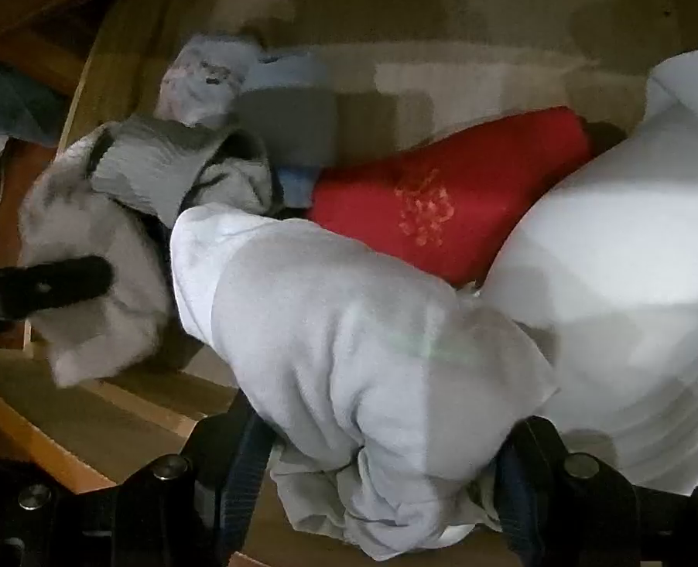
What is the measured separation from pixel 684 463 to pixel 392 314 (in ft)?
0.305

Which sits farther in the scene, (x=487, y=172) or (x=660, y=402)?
(x=487, y=172)

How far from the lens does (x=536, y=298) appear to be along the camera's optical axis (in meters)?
0.148

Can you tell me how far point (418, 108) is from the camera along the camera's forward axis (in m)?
0.250

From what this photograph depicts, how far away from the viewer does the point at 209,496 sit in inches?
3.03

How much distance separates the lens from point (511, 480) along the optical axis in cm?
8.5

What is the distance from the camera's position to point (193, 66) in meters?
0.260

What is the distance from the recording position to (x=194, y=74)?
0.258 metres

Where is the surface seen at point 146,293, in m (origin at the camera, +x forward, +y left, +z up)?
(0.221, 0.100, -0.006)

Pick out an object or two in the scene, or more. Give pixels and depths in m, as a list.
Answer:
- red garment (454,200): 0.190 m
- grey-blue roll (292,123): 0.239 m
- large white cloth (686,231): 0.116 m
- pale white garment (361,339): 0.095 m

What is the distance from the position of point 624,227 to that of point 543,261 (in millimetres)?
30

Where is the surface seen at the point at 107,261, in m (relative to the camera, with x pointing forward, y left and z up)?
(0.212, 0.119, 0.010)

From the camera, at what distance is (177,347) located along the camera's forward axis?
0.284 metres

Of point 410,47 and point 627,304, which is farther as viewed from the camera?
point 410,47

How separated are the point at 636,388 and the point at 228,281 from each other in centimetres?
11.7

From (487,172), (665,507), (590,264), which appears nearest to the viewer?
(665,507)

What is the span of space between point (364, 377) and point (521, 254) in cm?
9.0

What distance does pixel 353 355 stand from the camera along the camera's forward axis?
0.312 ft
